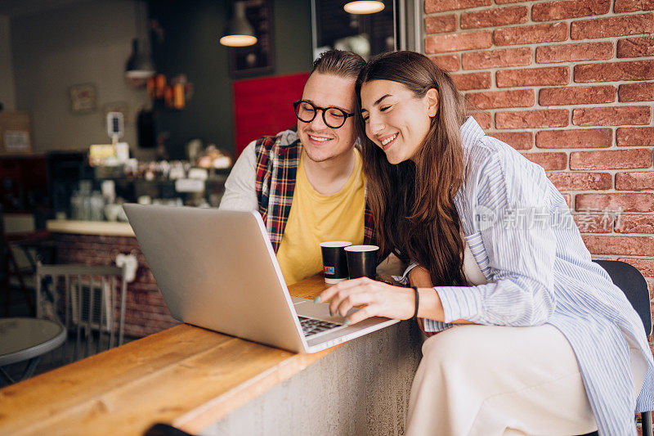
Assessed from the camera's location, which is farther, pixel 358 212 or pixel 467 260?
pixel 358 212

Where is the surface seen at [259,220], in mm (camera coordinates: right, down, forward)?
(-117, 4, 833)

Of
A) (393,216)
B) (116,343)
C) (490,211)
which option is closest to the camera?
(490,211)

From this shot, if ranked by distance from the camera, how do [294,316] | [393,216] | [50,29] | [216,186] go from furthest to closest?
[50,29], [216,186], [393,216], [294,316]

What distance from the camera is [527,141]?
193 cm

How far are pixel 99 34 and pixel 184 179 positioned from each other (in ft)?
12.5

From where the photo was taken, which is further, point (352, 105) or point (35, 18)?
point (35, 18)

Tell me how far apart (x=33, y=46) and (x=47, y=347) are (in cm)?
677

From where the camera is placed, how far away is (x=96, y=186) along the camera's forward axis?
14.1 ft

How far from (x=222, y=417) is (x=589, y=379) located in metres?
0.81

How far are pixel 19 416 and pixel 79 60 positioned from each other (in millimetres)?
7250

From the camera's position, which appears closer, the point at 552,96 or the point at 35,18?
the point at 552,96

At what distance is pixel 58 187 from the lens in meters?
4.33

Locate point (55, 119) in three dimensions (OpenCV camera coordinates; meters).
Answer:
(-4.01, -1.45, 7.08)

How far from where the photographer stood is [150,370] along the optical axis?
0.90 metres

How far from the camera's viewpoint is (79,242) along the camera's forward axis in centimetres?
420

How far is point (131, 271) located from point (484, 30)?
3.20 metres

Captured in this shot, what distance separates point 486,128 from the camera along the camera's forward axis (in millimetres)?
1986

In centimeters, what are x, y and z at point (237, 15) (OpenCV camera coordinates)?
(-87, -197, 469)

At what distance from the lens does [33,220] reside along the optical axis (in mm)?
5816

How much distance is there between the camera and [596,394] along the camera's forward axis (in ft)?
3.56

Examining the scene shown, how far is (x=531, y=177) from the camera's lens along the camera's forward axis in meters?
1.18

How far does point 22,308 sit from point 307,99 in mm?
4617
